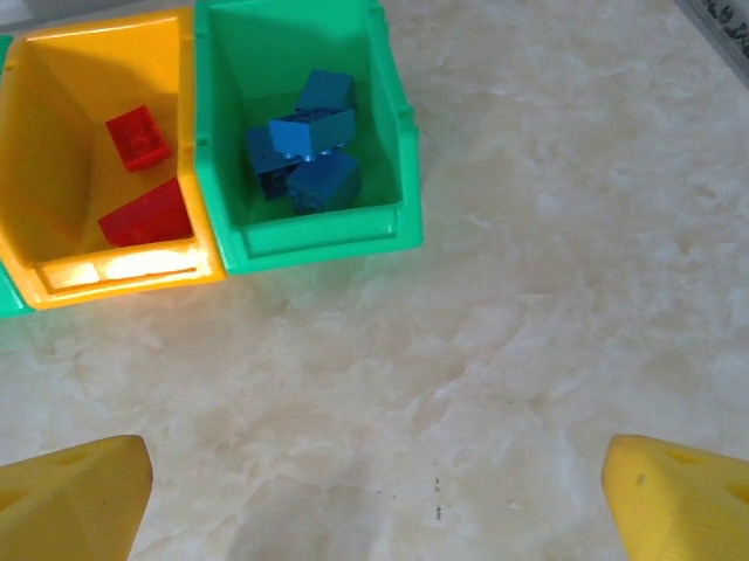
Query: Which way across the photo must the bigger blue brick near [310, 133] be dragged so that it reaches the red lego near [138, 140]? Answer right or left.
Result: left
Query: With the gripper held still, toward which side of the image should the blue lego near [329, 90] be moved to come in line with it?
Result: right
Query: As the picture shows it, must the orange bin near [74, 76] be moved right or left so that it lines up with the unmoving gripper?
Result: right
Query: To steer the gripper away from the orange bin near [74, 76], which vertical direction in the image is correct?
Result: down
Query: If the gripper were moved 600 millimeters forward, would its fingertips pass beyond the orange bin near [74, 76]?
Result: Yes.
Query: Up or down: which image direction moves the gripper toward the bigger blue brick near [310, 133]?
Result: up
